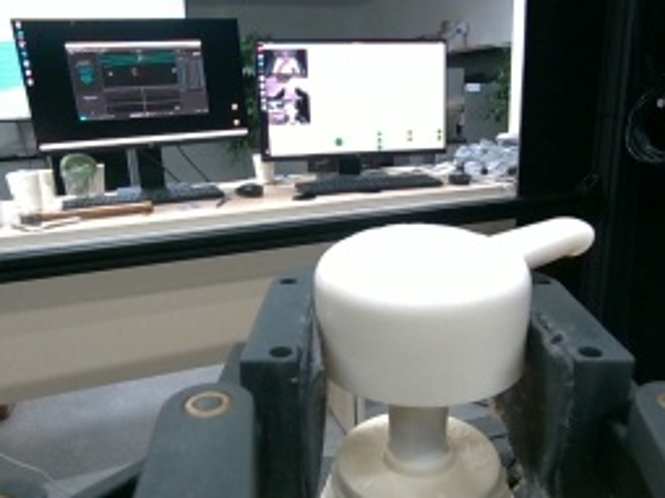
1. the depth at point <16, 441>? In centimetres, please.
The depth is 186.0 centimetres.
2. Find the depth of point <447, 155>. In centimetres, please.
It's about 212.4 centimetres away.
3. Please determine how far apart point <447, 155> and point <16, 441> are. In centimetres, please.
approx 177.1 centimetres
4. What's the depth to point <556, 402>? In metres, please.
Estimated at 0.079 metres.
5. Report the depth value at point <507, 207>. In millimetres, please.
1170 millimetres.
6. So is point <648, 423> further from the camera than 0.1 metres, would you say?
No.
